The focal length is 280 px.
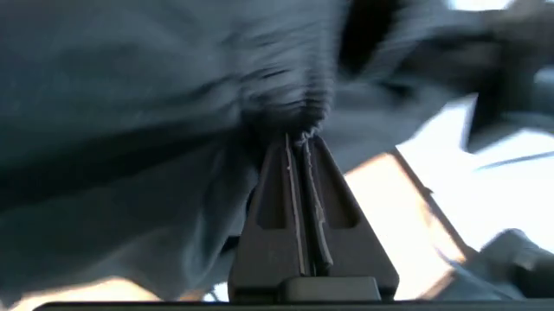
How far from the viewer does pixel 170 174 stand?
0.529 ft

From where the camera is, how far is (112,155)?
0.149m

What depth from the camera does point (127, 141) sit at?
5.81 inches

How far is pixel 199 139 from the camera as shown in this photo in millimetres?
160

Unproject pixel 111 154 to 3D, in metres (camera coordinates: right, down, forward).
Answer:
(-0.084, -0.001, 0.148)

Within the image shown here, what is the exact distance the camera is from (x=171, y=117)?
0.148m

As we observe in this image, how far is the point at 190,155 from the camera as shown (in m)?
0.163

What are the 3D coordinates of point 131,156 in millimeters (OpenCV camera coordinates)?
(-77, 1, 154)

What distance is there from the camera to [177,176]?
0.534 feet

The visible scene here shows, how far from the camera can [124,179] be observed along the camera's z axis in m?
0.154

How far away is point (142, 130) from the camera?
0.146 metres
